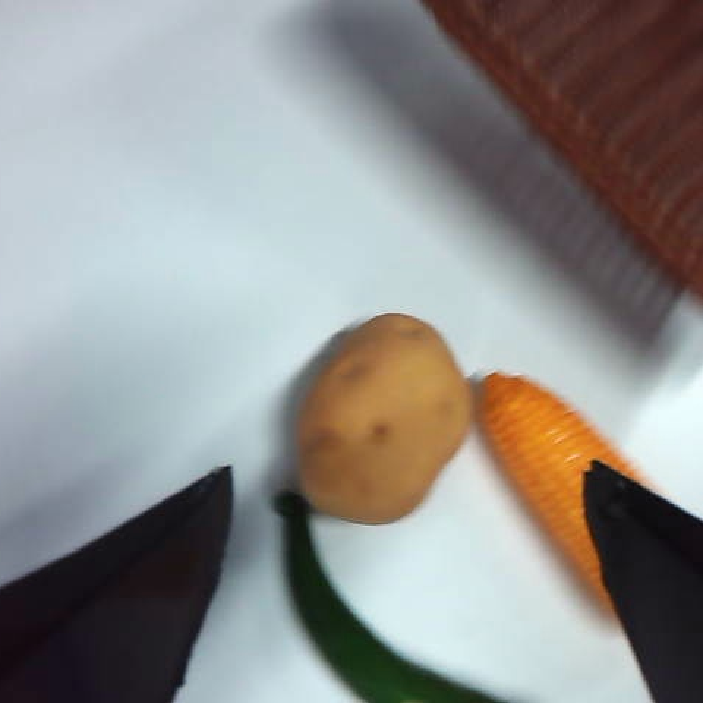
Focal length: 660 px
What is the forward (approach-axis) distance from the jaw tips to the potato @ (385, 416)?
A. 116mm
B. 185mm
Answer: A
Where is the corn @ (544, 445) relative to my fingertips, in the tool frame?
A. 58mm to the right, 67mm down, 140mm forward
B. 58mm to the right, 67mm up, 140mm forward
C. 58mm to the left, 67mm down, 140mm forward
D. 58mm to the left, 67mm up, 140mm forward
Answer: A
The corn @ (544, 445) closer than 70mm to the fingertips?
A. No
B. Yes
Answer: A
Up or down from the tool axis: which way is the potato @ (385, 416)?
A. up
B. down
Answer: B
